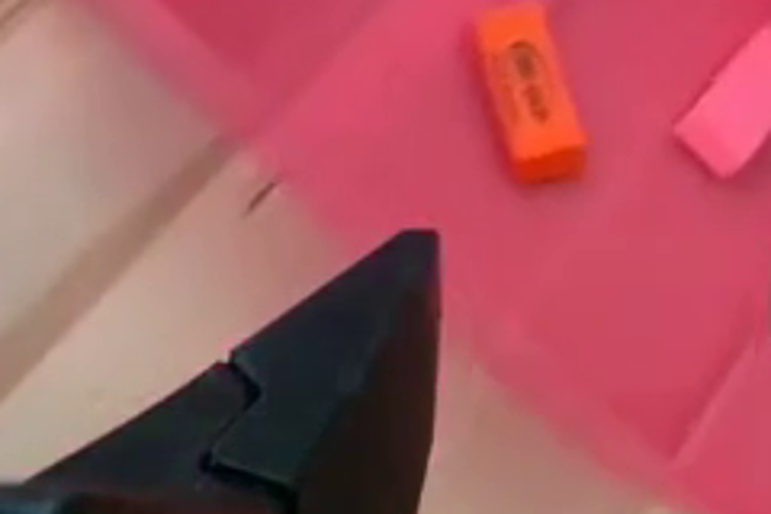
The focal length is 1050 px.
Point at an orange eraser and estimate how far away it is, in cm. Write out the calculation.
Location: (525, 88)
Edge pixels: (501, 10), (556, 182)
Size in the image = √((556 − 501)² + (182 − 10)²) = 181 px
True size ≈ 5.1 cm
Depth = focal length × true size ÷ size in the image = 1050 × 5.1 ÷ 181 = 29.6 cm
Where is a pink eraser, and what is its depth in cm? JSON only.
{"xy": [746, 101], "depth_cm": 31.9}
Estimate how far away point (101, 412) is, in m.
0.24
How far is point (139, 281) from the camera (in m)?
0.26
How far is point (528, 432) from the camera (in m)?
0.28
